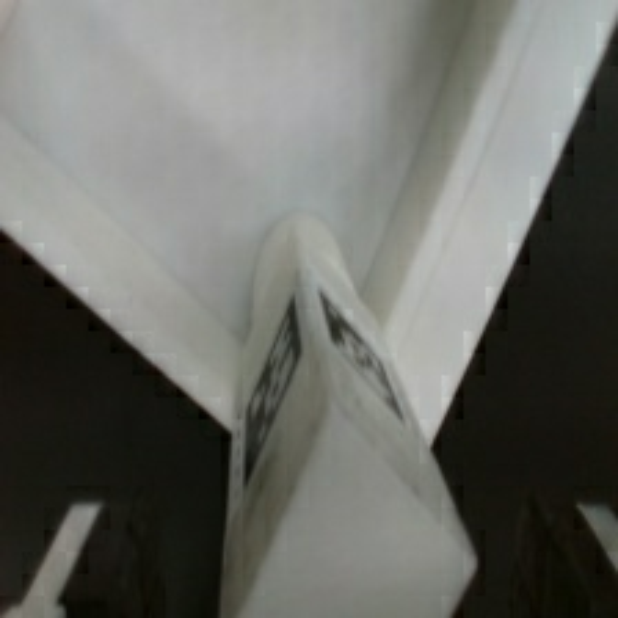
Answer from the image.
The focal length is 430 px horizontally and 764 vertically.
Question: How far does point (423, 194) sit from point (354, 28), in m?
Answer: approx. 0.037 metres

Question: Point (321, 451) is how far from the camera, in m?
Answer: approx. 0.062 metres

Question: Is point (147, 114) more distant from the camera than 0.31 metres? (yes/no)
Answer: no

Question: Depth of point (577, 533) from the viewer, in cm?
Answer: approx. 7.6 centimetres

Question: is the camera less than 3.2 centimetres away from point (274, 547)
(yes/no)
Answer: no

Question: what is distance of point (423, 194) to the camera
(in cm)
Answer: approx. 13.2 centimetres

